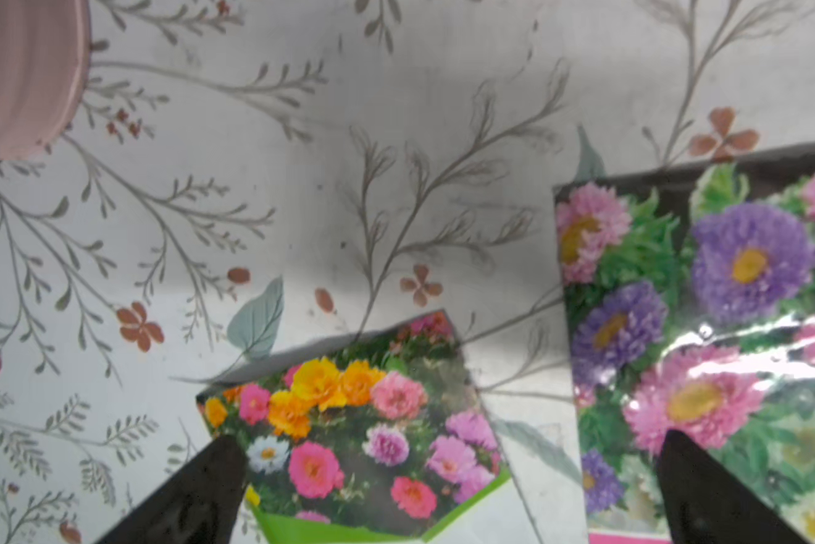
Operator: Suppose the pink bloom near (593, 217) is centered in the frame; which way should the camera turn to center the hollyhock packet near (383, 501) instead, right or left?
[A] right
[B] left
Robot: B
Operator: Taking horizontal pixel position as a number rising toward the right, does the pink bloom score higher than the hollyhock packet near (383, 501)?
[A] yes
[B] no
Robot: A
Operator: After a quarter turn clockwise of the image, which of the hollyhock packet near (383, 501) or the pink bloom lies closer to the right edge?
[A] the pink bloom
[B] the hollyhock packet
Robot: A
